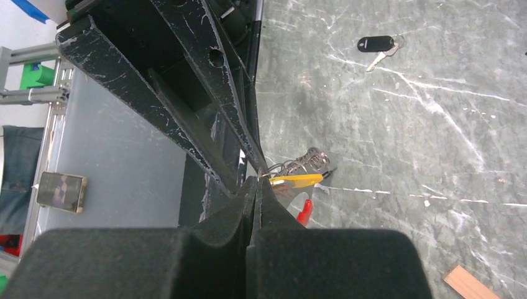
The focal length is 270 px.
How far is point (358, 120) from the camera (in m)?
0.379
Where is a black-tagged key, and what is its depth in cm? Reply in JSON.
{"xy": [372, 43], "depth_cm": 38.6}
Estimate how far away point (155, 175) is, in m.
0.504
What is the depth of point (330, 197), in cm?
37.8
